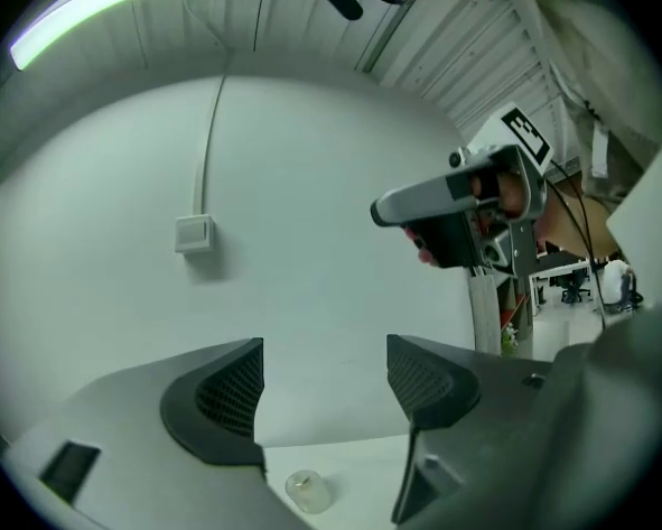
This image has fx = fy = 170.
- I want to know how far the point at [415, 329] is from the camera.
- 53.2 centimeters
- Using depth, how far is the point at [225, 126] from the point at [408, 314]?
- 90.1 centimeters
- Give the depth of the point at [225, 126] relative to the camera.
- 42.0 centimeters
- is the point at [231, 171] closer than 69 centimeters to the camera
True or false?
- true
